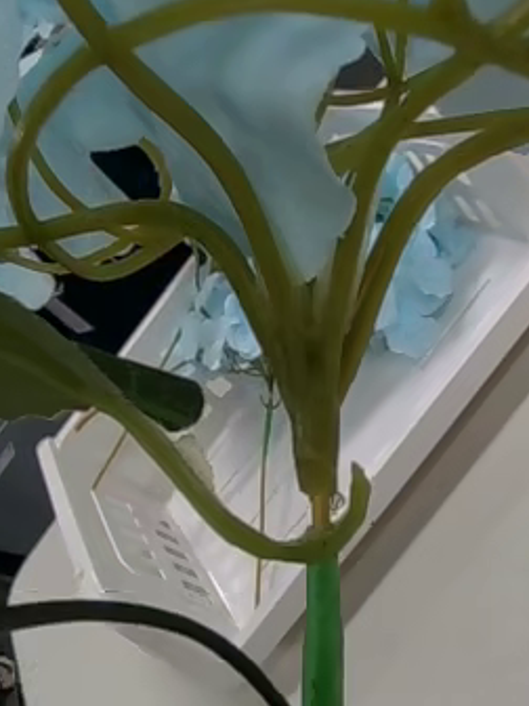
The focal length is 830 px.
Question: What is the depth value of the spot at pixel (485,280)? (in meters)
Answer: Approximately 0.549 m.

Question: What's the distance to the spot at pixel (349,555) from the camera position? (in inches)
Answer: Approximately 20.1 in.

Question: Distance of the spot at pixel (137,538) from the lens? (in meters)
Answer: Approximately 0.590 m.

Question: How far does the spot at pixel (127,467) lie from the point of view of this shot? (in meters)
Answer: Approximately 0.686 m.

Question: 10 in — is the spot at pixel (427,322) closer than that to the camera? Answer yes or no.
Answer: No.

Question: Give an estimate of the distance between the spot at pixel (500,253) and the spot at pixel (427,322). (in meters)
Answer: Approximately 0.066 m.

